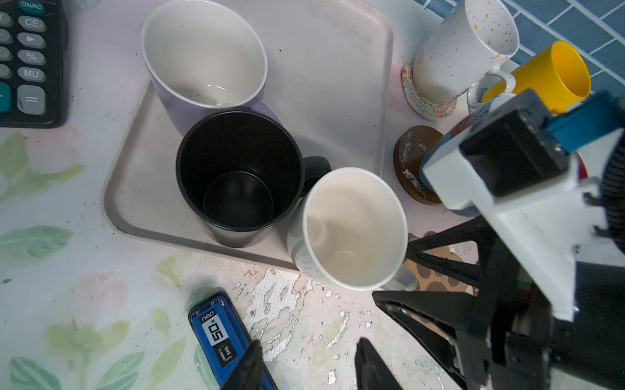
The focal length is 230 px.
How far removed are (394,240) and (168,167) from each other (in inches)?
8.71

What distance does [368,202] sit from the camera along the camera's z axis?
0.195m

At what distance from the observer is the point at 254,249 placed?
234 millimetres

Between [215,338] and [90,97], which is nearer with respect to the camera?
[215,338]

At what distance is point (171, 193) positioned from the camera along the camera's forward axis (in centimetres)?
22.4

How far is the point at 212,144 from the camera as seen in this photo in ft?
0.585

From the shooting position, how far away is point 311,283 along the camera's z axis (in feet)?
0.799

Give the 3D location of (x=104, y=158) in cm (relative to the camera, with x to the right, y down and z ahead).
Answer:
(-19.4, -3.2, 21.4)

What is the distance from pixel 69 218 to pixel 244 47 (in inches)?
8.05

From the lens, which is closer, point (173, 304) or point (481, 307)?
point (481, 307)

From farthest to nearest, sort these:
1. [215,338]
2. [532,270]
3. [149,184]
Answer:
1. [149,184]
2. [215,338]
3. [532,270]

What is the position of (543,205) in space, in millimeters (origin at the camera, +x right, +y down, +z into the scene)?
(87, 4, 89)

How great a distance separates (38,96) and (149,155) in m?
0.087

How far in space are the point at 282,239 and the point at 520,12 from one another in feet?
1.923

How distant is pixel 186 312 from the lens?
20.0cm

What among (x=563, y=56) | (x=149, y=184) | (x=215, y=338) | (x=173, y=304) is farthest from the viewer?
(x=563, y=56)

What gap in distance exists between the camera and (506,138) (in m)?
0.088

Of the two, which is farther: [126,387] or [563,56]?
[563,56]

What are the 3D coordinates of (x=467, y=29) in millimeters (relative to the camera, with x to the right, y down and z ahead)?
(177, -176, 285)

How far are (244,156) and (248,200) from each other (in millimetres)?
44

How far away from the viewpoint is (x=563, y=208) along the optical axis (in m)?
0.089

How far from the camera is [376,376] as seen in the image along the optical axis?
68mm

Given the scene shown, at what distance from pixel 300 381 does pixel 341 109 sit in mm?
302
